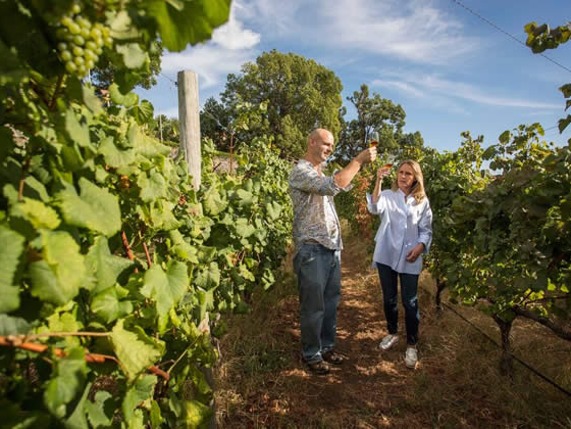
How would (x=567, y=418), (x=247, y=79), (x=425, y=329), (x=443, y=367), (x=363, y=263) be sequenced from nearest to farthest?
1. (x=567, y=418)
2. (x=443, y=367)
3. (x=425, y=329)
4. (x=363, y=263)
5. (x=247, y=79)

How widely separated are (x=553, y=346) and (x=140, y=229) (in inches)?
151

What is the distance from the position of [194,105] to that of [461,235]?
2.32 metres

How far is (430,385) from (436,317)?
146cm

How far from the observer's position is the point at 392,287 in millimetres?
3084

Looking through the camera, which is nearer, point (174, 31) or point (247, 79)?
point (174, 31)

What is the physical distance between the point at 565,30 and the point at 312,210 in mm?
1789

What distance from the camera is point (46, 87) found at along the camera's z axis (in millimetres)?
733

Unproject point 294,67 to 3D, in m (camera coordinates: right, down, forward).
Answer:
(0.77, -12.68, 28.40)

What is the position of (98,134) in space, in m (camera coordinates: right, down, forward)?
(-0.51, -0.22, 0.91)

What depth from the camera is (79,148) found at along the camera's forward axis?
0.76m

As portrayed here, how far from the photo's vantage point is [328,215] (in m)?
2.70

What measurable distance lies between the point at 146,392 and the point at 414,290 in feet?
8.28

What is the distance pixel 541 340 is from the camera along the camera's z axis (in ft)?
10.4

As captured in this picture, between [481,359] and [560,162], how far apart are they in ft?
7.24

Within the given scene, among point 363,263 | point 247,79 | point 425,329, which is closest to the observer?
point 425,329

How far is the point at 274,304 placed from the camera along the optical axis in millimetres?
4141

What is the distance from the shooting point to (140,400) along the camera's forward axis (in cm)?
92

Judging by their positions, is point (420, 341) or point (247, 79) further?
point (247, 79)

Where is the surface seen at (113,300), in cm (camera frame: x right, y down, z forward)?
(-44, 22, 85)

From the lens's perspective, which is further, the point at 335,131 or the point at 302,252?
the point at 335,131

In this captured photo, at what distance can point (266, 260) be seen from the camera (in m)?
3.80

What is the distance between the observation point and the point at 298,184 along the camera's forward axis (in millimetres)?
2582
